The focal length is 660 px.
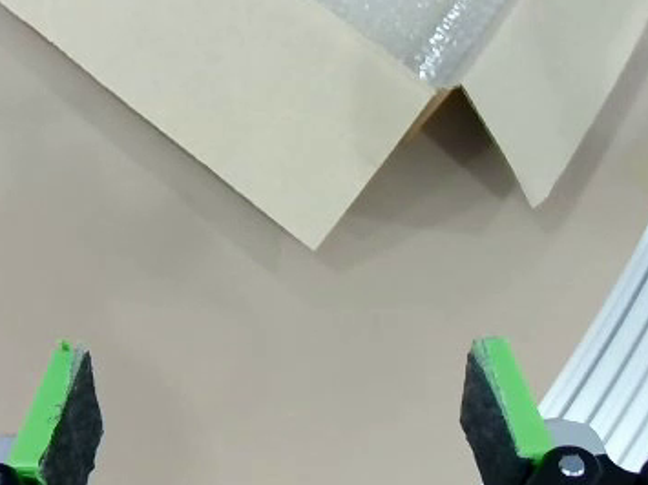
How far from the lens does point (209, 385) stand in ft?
1.43

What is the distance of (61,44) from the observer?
1.400 ft

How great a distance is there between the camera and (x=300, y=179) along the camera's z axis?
412mm

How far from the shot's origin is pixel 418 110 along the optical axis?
14.82 inches

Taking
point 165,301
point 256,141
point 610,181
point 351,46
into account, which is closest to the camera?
point 351,46

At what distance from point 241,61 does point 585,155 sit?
0.909 ft

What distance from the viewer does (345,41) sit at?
0.37 meters

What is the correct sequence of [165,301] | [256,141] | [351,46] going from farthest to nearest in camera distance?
1. [165,301]
2. [256,141]
3. [351,46]

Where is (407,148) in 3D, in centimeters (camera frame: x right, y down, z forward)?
(6.1, -6.7, 47.4)

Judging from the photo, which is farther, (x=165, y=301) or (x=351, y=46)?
(x=165, y=301)

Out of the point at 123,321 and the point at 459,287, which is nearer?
the point at 123,321

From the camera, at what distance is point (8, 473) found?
9.3cm

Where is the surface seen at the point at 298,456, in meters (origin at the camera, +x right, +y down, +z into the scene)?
(-0.015, 0.147, 0.437)

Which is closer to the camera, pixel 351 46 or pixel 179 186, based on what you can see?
pixel 351 46

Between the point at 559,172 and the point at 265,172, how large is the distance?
0.667 feet

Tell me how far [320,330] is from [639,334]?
37.2cm

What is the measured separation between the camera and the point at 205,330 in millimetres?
441

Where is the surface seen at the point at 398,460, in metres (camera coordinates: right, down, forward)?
(0.054, 0.152, 0.445)

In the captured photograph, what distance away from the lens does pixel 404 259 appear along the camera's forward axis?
0.46m

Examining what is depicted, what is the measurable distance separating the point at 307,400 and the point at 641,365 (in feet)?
1.25

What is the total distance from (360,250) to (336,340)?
64 millimetres

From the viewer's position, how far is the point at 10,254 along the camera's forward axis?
431 mm

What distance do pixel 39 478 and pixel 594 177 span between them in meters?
0.48
